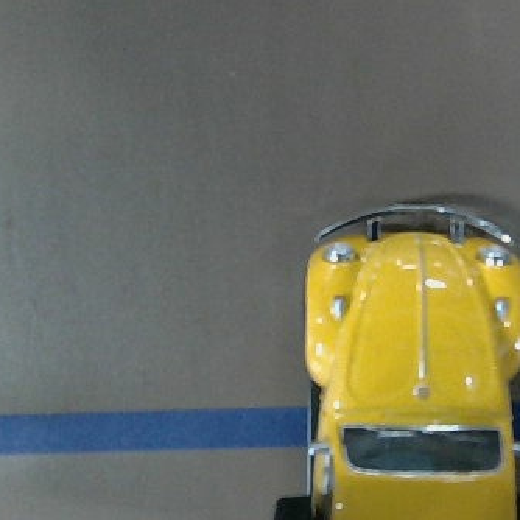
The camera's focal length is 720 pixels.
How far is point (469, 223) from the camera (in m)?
0.17
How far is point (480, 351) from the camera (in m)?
0.14
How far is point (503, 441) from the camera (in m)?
0.14
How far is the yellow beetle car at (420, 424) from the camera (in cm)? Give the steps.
Actual size ≈ 3.9 cm
Edges: (313, 424), (510, 425)
Size in pixels = √((510 − 313)² + (425 − 424)²) = 197 px
Distance = focal length × actual size / size in pixels = 720 × 3.9 / 197 = 14.3 cm
